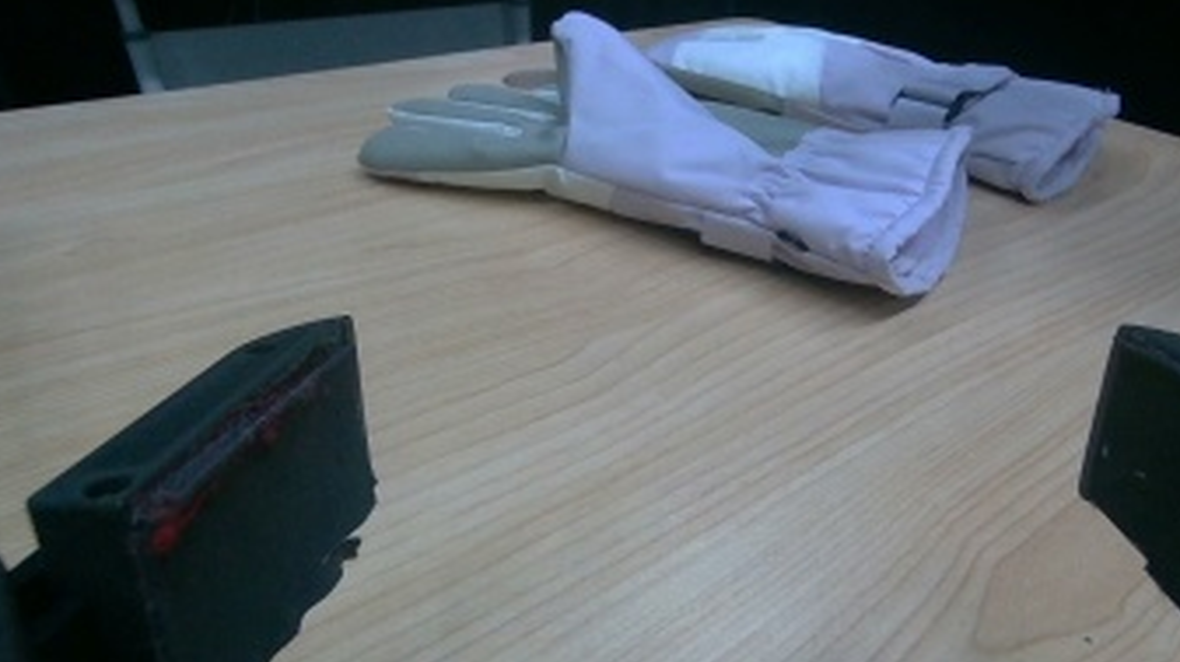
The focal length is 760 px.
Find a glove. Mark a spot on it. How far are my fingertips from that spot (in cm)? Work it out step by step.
Where the fingertips would meet: at (723, 369), depth: about 11.2 cm
Glove: at (817, 75), depth: about 37.9 cm
Ahead = object depth - fingertip depth = 37.9 - 11.2 = 26.7 cm
Right of the fingertips: about 7.3 cm
Down from the fingertips: about -13.1 cm
Total distance = sqrt(ahead^2 + right^2 + down^2) = sqrt(26.7^2 + 7.3^2 + (-13.1)^2) = 30.6 cm
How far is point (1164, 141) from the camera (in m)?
0.407
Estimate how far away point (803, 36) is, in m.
0.405
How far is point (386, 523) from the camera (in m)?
0.169
